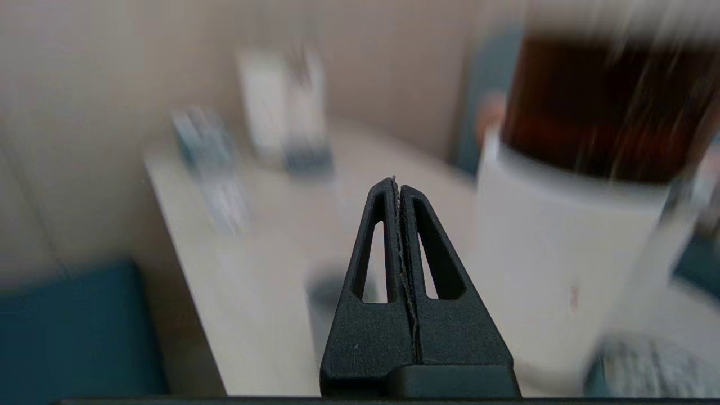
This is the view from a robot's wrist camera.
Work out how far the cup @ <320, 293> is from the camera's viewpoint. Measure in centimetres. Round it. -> ~39 centimetres
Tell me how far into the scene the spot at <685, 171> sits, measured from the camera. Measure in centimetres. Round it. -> ~32 centimetres
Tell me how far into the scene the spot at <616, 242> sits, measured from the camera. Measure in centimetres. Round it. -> ~34 centimetres
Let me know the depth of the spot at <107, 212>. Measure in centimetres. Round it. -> ~105 centimetres
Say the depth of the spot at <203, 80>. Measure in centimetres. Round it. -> ~107 centimetres
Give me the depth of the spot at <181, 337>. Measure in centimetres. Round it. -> ~134 centimetres
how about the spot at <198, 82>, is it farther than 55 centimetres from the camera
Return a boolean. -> True
